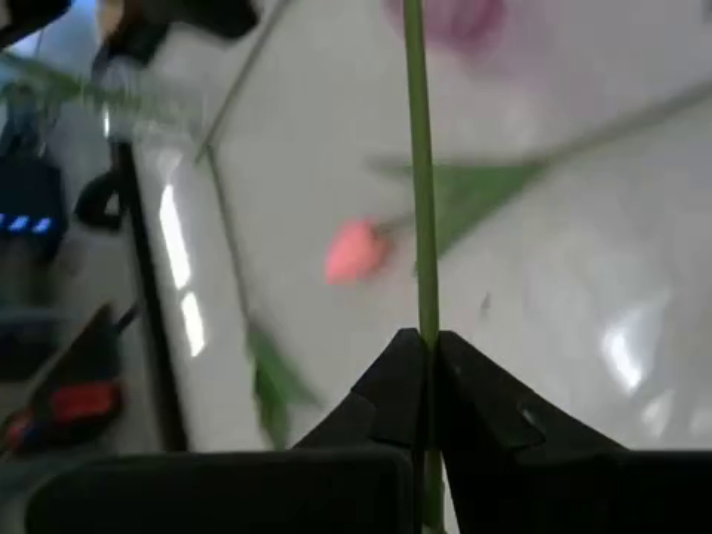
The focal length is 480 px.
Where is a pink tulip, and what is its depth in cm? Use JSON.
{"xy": [358, 251], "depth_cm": 29.4}
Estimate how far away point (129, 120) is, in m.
0.411
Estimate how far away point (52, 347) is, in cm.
316.8
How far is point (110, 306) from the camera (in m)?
2.601
